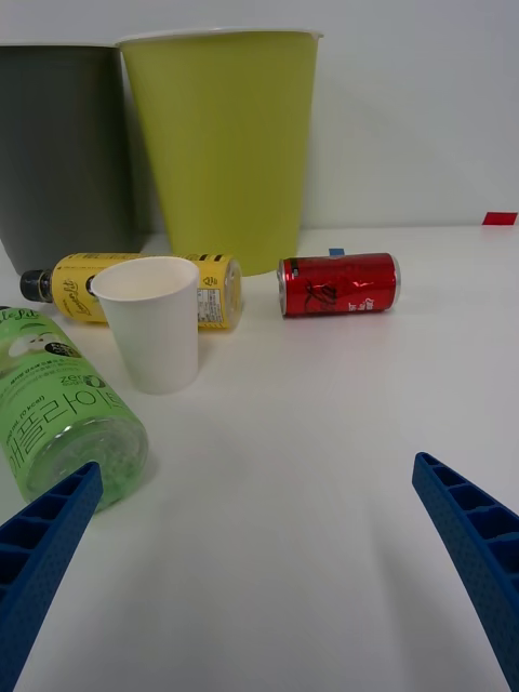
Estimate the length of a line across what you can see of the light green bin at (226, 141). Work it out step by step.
True size ~ 17.1 cm
Edges: (147, 152), (307, 152)
Apparent size = 307 - 147 = 160 px
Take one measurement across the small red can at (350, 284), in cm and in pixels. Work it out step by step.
True size ~ 10.7 cm
Edges: (279, 289), (399, 281)
Apparent size = sqrt((399 - 279)**2 + (289 - 281)**2) = 120 px
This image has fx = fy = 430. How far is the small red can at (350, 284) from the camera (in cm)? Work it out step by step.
Distance = focal length * true size / apparent size = 430 * 10.7 / 120 = 38.3 cm
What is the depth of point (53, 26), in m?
0.51
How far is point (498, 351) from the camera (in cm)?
33.8
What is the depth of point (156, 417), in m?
0.29
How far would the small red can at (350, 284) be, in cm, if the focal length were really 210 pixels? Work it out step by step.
Distance = focal length * true size / apparent size = 210 * 10.7 / 120 = 18.7 cm
